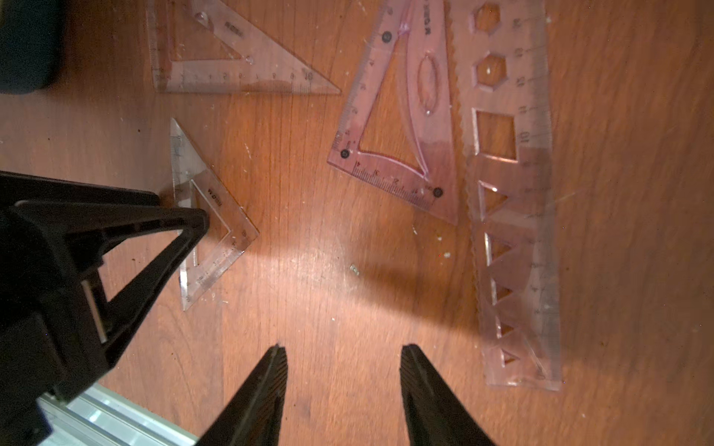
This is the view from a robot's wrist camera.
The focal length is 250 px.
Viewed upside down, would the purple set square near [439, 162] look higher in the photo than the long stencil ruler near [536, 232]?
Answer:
no
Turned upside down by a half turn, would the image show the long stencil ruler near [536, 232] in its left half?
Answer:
yes
